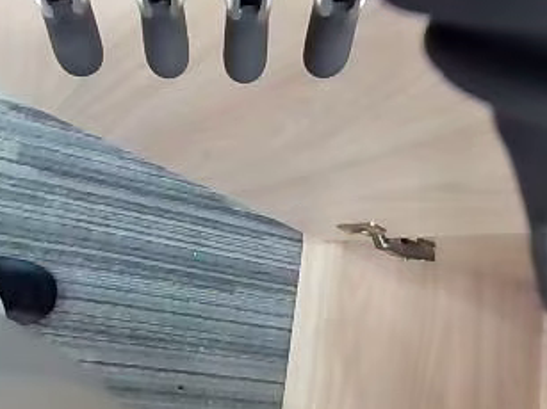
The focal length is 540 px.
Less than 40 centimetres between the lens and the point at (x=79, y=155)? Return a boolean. false
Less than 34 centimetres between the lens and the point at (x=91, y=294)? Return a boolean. false
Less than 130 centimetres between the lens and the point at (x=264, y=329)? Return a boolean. true
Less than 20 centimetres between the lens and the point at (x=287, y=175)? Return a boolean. false
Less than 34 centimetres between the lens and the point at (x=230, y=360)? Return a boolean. false
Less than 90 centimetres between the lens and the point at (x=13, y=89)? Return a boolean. true
